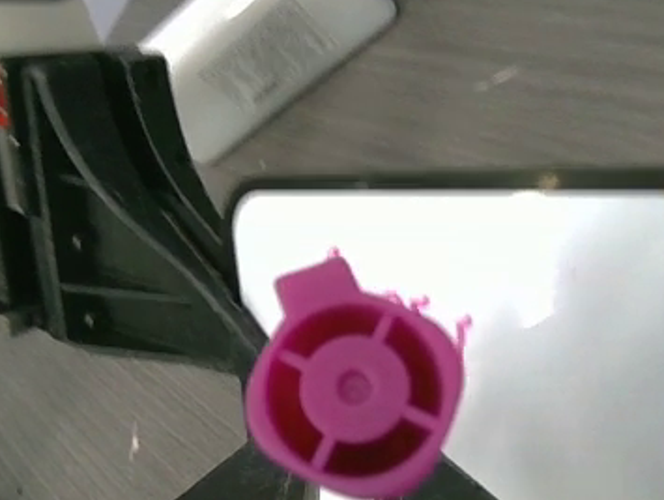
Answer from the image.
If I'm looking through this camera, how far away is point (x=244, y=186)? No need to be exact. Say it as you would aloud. Twenty-four centimetres.
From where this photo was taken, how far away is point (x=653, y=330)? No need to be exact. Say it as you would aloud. Sixteen centimetres.
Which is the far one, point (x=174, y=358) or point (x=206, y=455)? Point (x=206, y=455).
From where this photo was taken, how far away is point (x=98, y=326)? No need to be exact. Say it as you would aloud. Twenty-seven centimetres.
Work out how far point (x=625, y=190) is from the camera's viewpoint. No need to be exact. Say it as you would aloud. Fifteen centimetres.
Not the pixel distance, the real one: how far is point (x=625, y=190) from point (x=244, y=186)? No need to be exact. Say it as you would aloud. Thirteen centimetres.
